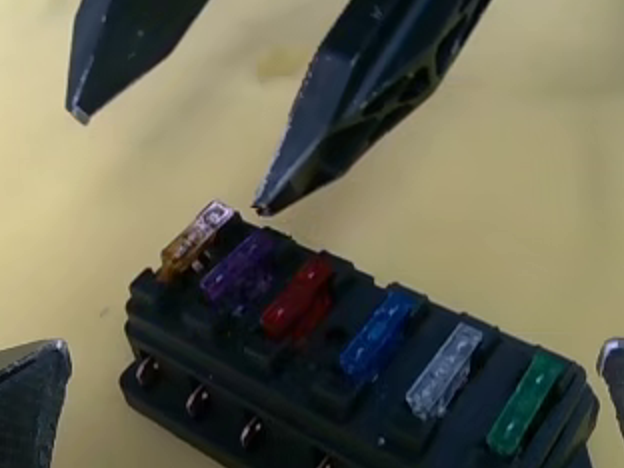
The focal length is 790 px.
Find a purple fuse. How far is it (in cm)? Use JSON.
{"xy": [241, 279], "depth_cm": 17.3}
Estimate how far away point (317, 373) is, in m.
0.16
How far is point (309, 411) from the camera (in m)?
0.16
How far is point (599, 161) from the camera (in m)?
0.23
